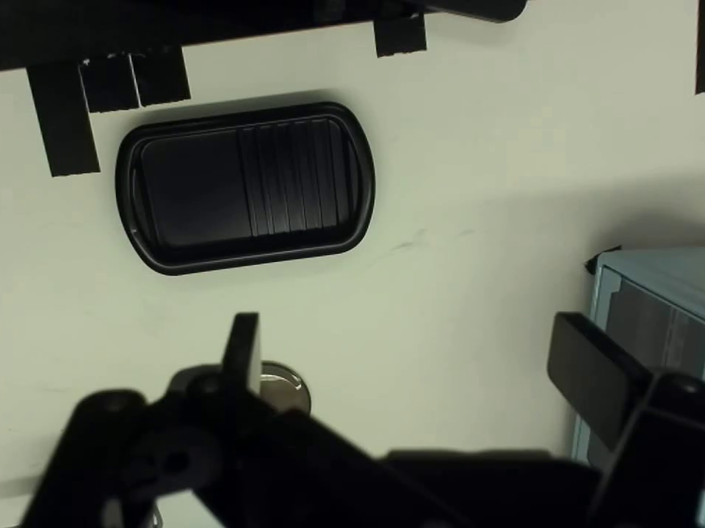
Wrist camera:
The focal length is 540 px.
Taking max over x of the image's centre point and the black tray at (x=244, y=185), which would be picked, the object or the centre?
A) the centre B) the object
A)
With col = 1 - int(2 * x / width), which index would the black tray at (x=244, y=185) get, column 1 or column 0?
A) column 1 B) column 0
A)
